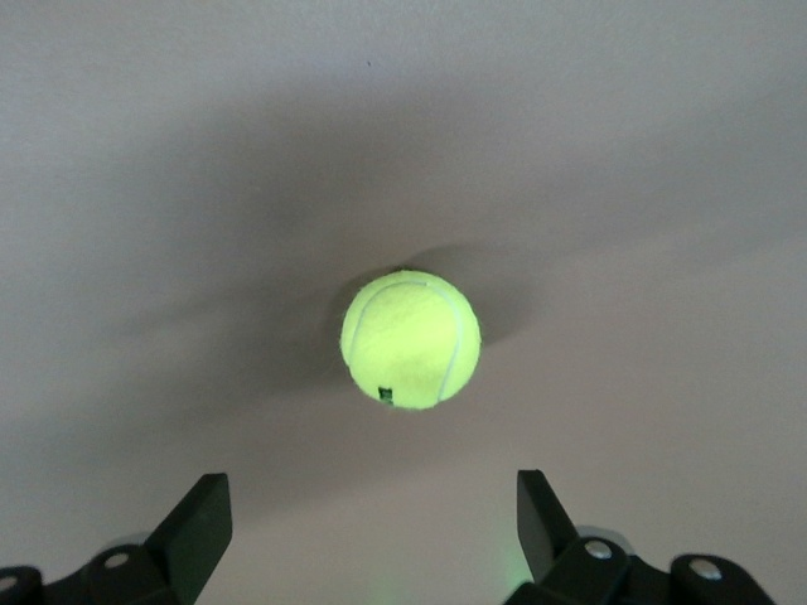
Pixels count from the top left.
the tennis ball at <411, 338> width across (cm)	6
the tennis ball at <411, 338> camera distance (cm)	21
